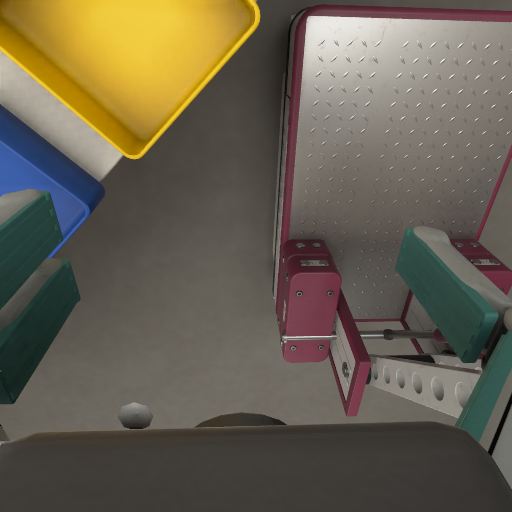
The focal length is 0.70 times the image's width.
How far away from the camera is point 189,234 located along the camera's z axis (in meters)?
1.188

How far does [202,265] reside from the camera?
125.4 centimetres

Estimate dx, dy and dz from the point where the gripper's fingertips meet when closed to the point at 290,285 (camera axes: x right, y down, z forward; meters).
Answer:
(0.085, 0.070, 0.692)

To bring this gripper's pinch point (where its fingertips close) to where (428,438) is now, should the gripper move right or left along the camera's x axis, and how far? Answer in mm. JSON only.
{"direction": "right", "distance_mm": 17}

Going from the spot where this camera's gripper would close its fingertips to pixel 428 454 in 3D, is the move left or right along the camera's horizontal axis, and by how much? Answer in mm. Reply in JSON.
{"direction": "right", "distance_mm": 17}

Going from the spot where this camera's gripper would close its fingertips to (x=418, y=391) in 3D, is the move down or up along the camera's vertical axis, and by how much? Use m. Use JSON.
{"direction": "down", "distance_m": 0.228}

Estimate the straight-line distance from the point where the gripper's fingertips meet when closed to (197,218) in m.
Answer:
1.049

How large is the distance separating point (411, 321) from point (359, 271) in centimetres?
21.9

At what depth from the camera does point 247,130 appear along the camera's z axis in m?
1.024

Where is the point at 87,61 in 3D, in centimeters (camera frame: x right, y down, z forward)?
(-12.2, -14.0, 26.2)

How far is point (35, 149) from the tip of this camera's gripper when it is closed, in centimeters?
22.3

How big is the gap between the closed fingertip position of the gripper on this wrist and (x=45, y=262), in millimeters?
67

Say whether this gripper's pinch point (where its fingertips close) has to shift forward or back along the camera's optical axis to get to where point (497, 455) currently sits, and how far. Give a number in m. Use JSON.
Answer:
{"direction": "back", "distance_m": 0.071}

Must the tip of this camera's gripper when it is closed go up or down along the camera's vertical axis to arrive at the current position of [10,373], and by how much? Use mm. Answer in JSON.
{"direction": "down", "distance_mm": 34}

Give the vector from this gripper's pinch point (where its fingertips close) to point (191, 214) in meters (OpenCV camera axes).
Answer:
(-0.197, -0.129, 1.018)

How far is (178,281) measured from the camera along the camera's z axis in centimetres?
128.4

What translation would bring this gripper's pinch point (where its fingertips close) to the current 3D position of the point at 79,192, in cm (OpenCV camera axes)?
(-12.8, -4.6, 14.5)

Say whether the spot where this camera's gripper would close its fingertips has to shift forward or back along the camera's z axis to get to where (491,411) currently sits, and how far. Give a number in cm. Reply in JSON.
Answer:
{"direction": "back", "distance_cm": 6.5}

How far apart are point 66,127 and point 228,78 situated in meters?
0.760
